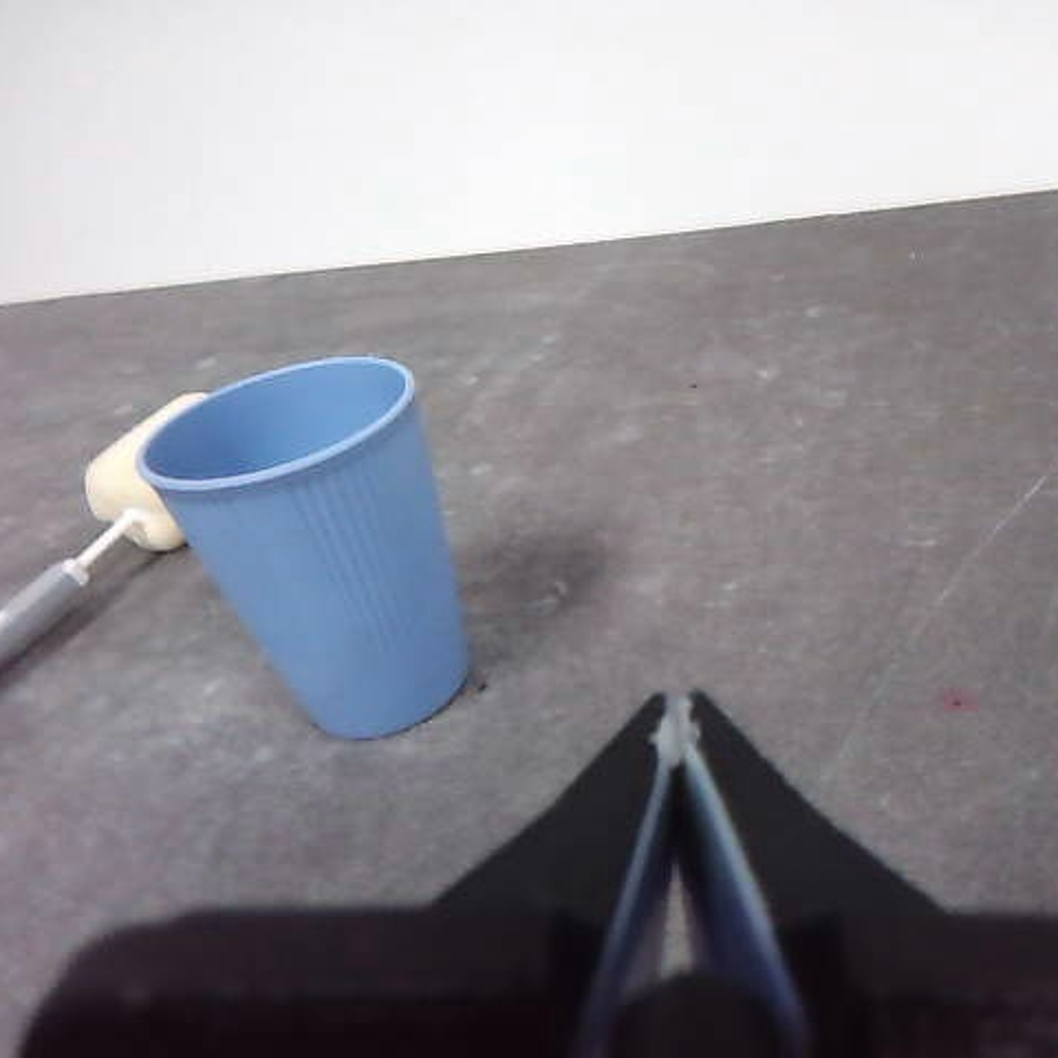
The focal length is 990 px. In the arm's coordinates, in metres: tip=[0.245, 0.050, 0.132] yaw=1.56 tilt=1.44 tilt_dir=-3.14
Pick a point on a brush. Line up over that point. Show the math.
Brush: pixel (78, 574)
Spot straight below the gripper: below the picture
Gap right in the picture ~ -0.265 m
Gap up in the picture ~ 0.253 m
Picture right, in the arm's axes = (cos(yaw), sin(yaw)) = (cos(1.56), sin(1.56)) = (0.011, 1.000)
Picture up, in the arm's axes = (-sin(yaw), cos(yaw)) = (-1.000, 0.011)
Move = gap right * picture right + gap up * picture up = -0.265 * (0.011, 1.000) + 0.253 * (-1.000, 0.011) = (-0.256, -0.262) m
New position = tip + move = (0.245, 0.050) + (-0.256, -0.262) = (-0.011, -0.212) m
Length of the move = sqrt((-0.256)**2 + (-0.262)**2) = 0.366 m
Lined up before the move (within 0.02 m)? 0.366 >= 0.02, so no
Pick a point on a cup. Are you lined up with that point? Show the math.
Cup: pixel (333, 541)
Spot straight below the gripper: below the picture
Gap right in the picture ~ -0.101 m
Gap up in the picture ~ 0.136 m
Picture right, in the arm's axes = (cos(yaw), sin(yaw)) = (cos(1.56), sin(1.56)) = (0.011, 1.000)
Picture up, in the arm's axes = (-sin(yaw), cos(yaw)) = (-1.000, 0.011)
Move = gap right * picture right + gap up * picture up = -0.101 * (0.011, 1.000) + 0.136 * (-1.000, 0.011) = (-0.137, -0.100) m
New position = tip + move = (0.245, 0.050) + (-0.137, -0.100) = (0.108, -0.050) m
Length of the move = sqrt((-0.137)**2 + (-0.100)**2) = 0.170 m
Lined up (within 0.02 m)? 0.170 >= 0.02, so no
